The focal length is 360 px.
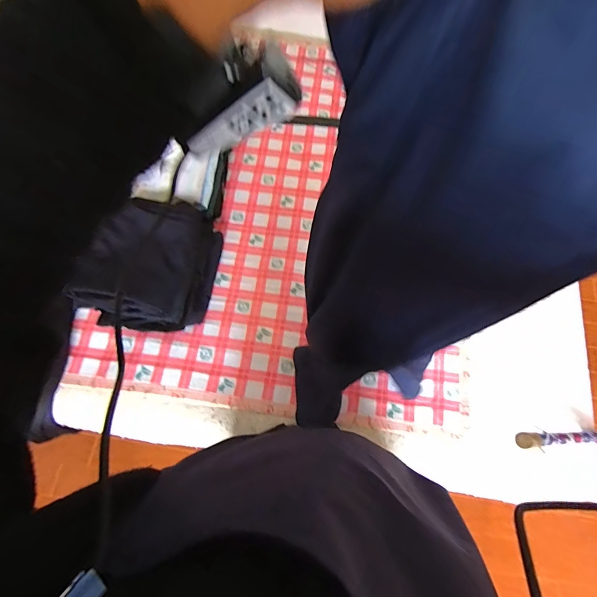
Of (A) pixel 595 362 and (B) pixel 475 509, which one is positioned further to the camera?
(A) pixel 595 362

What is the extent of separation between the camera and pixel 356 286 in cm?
41.2

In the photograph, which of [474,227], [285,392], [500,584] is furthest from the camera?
[500,584]

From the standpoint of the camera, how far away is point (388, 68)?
205mm

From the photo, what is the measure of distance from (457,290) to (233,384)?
1.966ft

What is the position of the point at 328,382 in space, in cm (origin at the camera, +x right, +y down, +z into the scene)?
(5.4, 15.0, 63.9)

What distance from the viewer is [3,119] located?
18.2 cm

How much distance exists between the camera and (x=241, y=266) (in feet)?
3.121

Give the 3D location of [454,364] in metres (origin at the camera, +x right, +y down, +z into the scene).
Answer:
(0.376, 0.159, 0.863)

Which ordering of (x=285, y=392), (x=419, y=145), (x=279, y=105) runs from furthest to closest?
(x=285, y=392) > (x=419, y=145) > (x=279, y=105)

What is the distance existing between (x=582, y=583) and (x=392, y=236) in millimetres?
1458

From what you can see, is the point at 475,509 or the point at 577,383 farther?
the point at 475,509

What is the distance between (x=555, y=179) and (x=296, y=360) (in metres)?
0.689

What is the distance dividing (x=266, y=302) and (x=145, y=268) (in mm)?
292

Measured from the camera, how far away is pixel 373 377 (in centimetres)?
84.6

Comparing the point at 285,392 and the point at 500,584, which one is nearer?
the point at 285,392

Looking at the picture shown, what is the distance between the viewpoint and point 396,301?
420 millimetres

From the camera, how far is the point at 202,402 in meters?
0.818

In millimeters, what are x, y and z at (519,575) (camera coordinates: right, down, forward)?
(673, 844, 1090)

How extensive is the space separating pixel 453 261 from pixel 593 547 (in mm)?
1410

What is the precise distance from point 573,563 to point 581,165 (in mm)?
1499

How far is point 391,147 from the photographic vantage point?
0.249 m

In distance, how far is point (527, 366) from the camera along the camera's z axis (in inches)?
34.77
